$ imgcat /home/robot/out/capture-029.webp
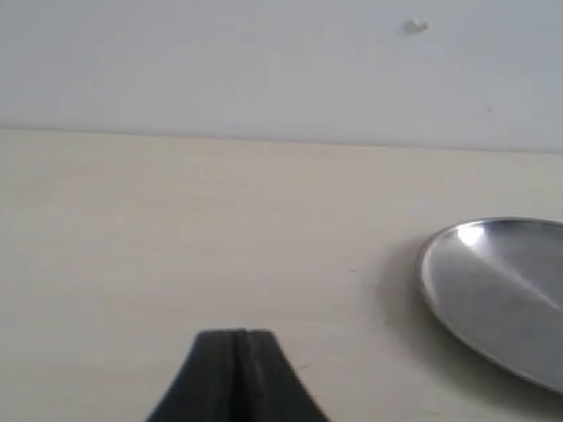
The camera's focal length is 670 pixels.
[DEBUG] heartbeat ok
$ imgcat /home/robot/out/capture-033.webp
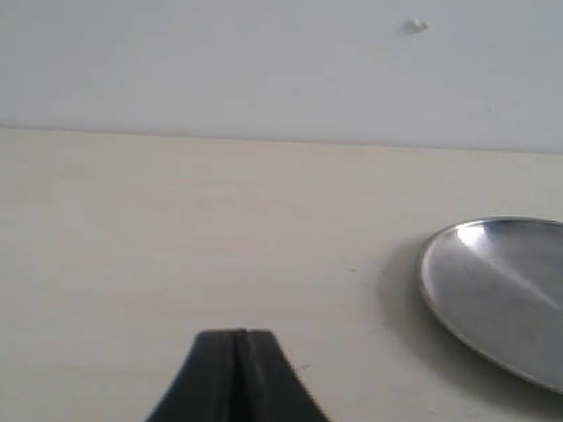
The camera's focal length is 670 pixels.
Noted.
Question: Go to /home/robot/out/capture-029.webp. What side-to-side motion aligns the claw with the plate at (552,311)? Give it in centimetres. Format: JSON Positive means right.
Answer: {"right_cm": 21.5}

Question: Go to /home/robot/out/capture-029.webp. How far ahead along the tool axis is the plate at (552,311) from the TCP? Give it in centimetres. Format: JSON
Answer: {"answer_cm": 30.5}

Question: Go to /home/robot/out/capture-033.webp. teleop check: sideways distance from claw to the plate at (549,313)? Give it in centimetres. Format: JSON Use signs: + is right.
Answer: {"right_cm": 21.3}

